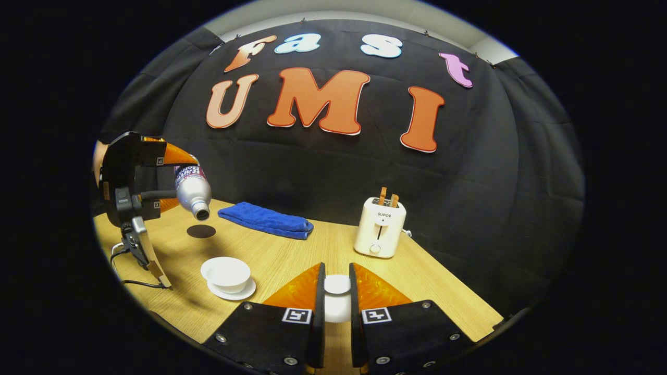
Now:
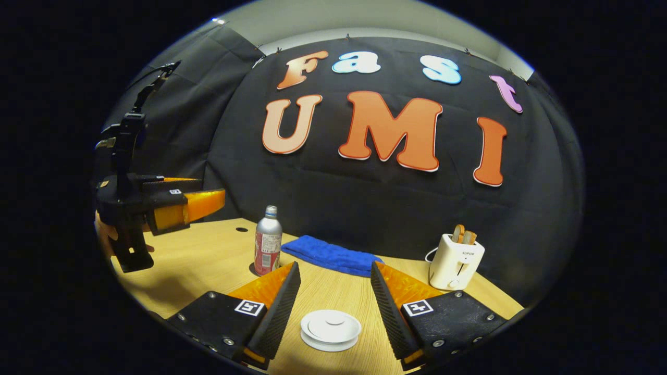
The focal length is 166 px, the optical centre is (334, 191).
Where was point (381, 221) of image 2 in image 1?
[306, 184]
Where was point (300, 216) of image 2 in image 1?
[237, 183]
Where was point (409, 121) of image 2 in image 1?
[333, 91]
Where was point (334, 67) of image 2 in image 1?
[277, 49]
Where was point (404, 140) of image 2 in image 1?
[326, 108]
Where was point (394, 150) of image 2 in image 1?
[317, 116]
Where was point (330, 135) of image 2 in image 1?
[263, 109]
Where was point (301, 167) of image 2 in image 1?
[237, 138]
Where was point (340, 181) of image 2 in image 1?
[267, 149]
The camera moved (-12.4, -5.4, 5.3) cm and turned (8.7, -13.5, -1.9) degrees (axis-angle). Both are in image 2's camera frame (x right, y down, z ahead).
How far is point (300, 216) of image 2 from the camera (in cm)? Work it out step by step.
Match in image 1: (237, 183)
Lens distortion: too large to triangulate
Depth ≈ 64.4 cm
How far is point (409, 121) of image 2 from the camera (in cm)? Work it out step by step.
Match in image 1: (333, 91)
Lens distortion: too large to triangulate
Depth ≈ 48.6 cm
